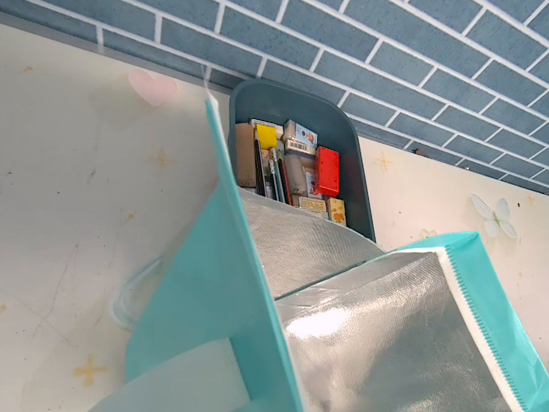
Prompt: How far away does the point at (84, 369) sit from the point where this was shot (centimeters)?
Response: It's roughly 31.1 centimeters from the lens.

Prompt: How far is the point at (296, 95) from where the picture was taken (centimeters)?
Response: It's about 46.9 centimeters away.

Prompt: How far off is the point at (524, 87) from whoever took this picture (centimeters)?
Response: Looks like 51.1 centimeters.

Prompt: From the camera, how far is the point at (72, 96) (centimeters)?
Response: About 43.5 centimeters.

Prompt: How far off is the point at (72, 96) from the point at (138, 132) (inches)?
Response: I get 2.7 inches.

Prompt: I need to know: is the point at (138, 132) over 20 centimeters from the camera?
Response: yes

